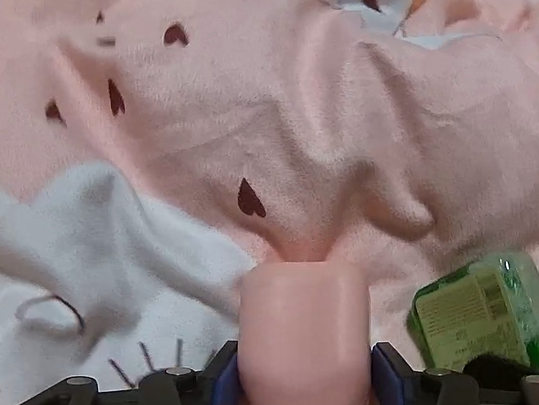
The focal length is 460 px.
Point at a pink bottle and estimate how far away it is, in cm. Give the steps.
Position in the image: (305, 375)
Edges: (239, 370), (369, 370)
Span in pixels = 369 - 239 = 130 px
Real span ~ 3.7 cm
Distance = focal length * real span / span in pixels = 460 * 3.7 / 130 = 13.1 cm
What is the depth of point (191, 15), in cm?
16.5
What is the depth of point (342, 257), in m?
0.162
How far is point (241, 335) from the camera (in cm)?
13.2
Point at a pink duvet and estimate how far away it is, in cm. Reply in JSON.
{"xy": [114, 73], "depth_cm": 15.5}
